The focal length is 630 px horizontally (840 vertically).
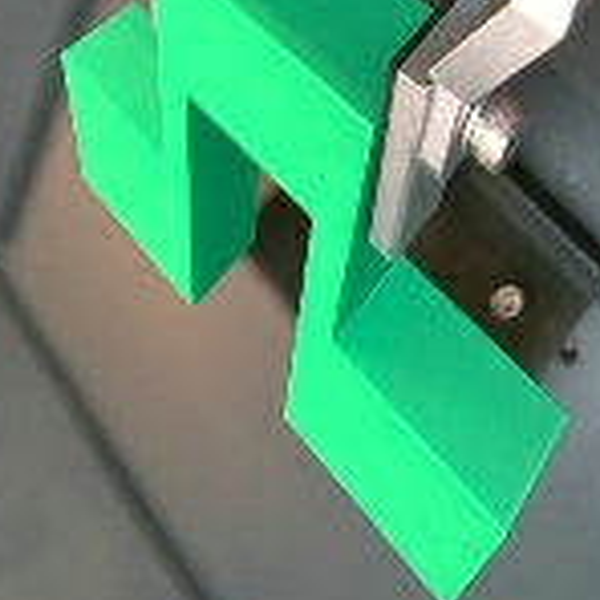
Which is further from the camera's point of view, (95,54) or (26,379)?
(26,379)

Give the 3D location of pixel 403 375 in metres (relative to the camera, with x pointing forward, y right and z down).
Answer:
(0.153, 0.024, 0.013)

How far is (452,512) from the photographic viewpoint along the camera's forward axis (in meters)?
0.15

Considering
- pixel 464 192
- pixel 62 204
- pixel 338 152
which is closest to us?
pixel 338 152

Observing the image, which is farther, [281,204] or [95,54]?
[281,204]

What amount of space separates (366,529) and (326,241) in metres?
0.19

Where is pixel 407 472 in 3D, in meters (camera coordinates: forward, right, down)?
(0.155, 0.025, 0.030)

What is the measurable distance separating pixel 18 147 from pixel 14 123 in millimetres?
12

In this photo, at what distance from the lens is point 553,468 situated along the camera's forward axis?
26.0 cm

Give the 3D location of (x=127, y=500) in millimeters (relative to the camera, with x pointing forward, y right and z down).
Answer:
(359, -98, 85)

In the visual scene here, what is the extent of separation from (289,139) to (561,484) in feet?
0.60

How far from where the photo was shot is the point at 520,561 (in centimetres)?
27.0

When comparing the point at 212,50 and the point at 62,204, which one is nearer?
the point at 212,50

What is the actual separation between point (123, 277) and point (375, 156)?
0.845ft

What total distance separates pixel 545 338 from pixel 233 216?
12.9cm

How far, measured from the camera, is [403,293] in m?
0.16

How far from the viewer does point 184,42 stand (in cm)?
14.1

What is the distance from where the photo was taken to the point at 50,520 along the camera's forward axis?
350mm

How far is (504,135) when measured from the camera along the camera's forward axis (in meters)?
0.10

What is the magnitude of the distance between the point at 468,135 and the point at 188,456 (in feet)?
0.87

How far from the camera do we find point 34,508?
351 millimetres

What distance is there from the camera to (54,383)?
376mm

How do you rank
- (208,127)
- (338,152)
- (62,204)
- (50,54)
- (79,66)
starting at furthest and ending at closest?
(62,204) > (50,54) > (79,66) > (208,127) > (338,152)
